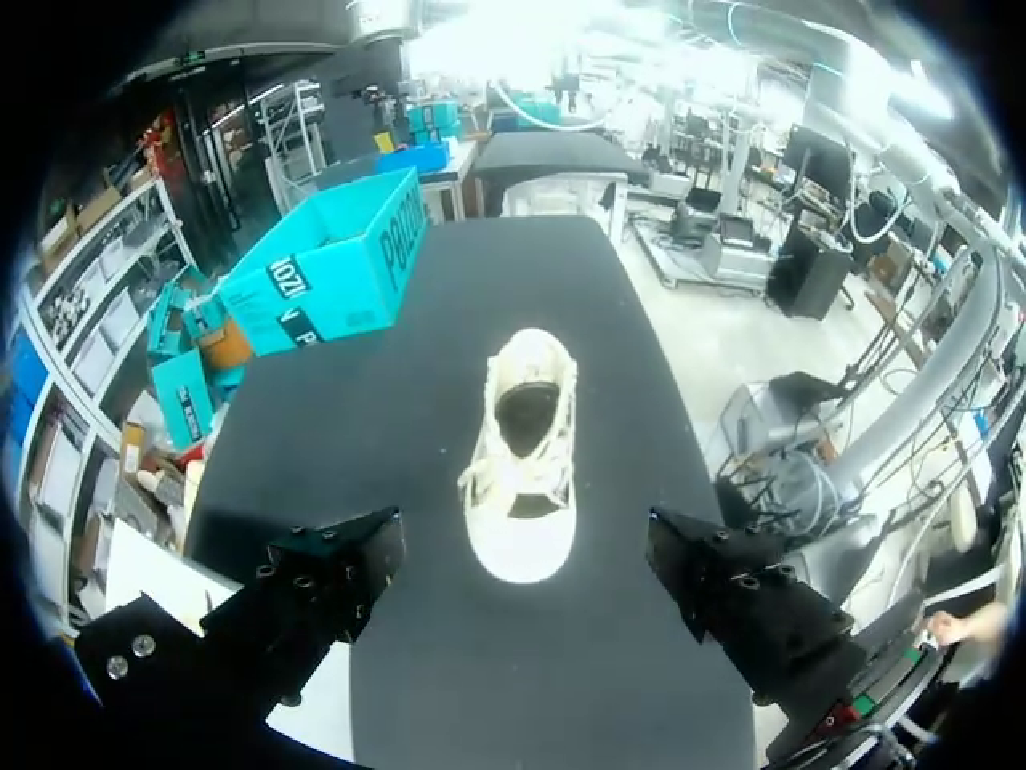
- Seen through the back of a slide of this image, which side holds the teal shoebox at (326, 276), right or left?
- Right
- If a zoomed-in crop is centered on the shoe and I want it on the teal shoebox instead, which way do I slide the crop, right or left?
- Left
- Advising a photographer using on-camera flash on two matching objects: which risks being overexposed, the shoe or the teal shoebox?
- The shoe
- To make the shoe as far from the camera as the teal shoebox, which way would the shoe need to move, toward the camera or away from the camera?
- Away from the camera
